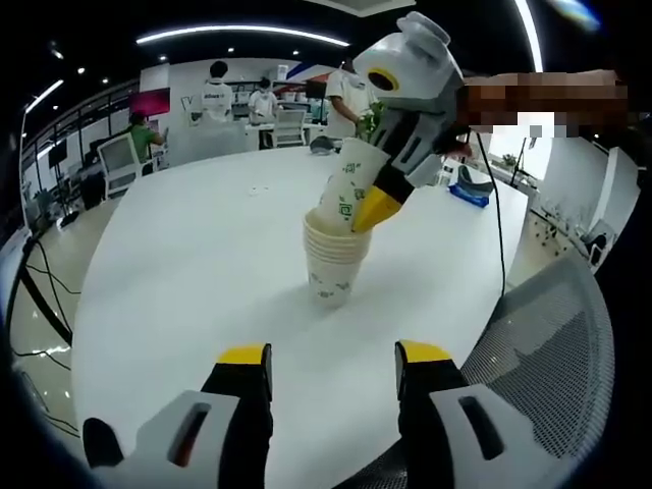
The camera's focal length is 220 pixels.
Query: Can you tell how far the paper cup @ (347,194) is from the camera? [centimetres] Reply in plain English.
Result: The paper cup @ (347,194) appears at a camera distance of 18.9 centimetres.
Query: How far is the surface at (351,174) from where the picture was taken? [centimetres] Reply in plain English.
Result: The surface at (351,174) lies at roughly 18.2 centimetres from the camera.
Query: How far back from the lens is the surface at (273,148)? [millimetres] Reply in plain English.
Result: The range from the camera to the surface at (273,148) is 2733 millimetres.
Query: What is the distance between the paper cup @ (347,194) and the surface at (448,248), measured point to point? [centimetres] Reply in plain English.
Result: The estimated distance from the surface at (448,248) to the paper cup @ (347,194) is 33.8 centimetres.
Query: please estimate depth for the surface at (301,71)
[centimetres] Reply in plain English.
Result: The surface at (301,71) sits 427.1 centimetres from the camera.
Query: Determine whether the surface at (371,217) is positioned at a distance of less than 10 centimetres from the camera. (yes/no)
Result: No.
